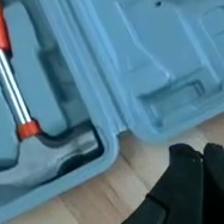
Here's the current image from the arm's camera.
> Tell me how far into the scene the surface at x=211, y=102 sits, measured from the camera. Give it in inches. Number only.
8.0
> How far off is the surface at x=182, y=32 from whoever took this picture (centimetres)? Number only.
21.5
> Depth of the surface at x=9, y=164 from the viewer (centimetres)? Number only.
23.0
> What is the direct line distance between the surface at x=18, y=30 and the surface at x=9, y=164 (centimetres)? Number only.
7.7
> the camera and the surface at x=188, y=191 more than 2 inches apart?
Yes
